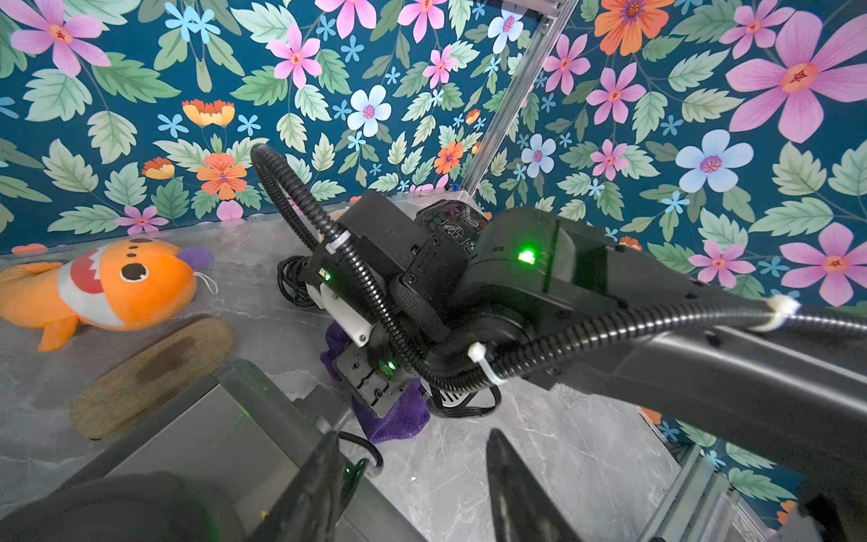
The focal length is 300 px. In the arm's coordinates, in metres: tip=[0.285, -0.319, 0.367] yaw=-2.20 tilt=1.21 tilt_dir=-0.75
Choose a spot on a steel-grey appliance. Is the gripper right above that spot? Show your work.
Steel-grey appliance: pixel (187, 445)
Where the gripper would land: (367, 488)
Error right in the picture ≈ -0.087 m
Error up in the picture ≈ 0.011 m
Picture right, in the arm's axes = (cos(yaw), sin(yaw)) = (cos(-2.20), sin(-2.20)) = (-0.589, -0.808)
Picture up, in the arm's axes = (-sin(yaw), cos(yaw)) = (0.808, -0.589)
Move = error right × picture right + error up × picture up = -0.087 × (-0.589, -0.808) + 0.011 × (0.808, -0.589) = (0.060, 0.064) m
Goal = tip + move = (0.285, -0.319) + (0.060, 0.064) = (0.345, -0.255) m
Length of the move = √(0.060² + 0.064²) = 0.088 m
Lined up (within 0.02 m)? 0.088 ≥ 0.02, so no
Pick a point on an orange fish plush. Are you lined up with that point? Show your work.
Orange fish plush: pixel (103, 285)
Where the gripper would land: (367, 488)
Error right in the picture ≈ -0.283 m
Error up in the picture ≈ 0.185 m
Picture right, in the arm's axes = (cos(yaw), sin(yaw)) = (cos(-2.20), sin(-2.20)) = (-0.589, -0.808)
Picture up, in the arm's axes = (-sin(yaw), cos(yaw)) = (0.808, -0.589)
Move = error right × picture right + error up × picture up = -0.283 × (-0.589, -0.808) + 0.185 × (0.808, -0.589) = (0.316, 0.120) m
Goal = tip + move = (0.285, -0.319) + (0.316, 0.120) = (0.601, -0.199) m
Length of the move = √(0.316² + 0.120²) = 0.338 m
Lined up (within 0.02 m)? 0.338 ≥ 0.02, so no
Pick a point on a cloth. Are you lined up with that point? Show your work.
Cloth: pixel (399, 422)
Where the gripper would land: (367, 488)
Error right in the picture ≈ 0.055 m
Error up in the picture ≈ 0.079 m
Picture right, in the arm's axes = (cos(yaw), sin(yaw)) = (cos(-2.20), sin(-2.20)) = (-0.589, -0.808)
Picture up, in the arm's axes = (-sin(yaw), cos(yaw)) = (0.808, -0.589)
Move = error right × picture right + error up × picture up = 0.055 × (-0.589, -0.808) + 0.079 × (0.808, -0.589) = (0.031, -0.091) m
Goal = tip + move = (0.285, -0.319) + (0.031, -0.091) = (0.316, -0.410) m
Length of the move = √(0.031² + (-0.091)²) = 0.096 m
Lined up (within 0.02 m)? 0.096 ≥ 0.02, so no
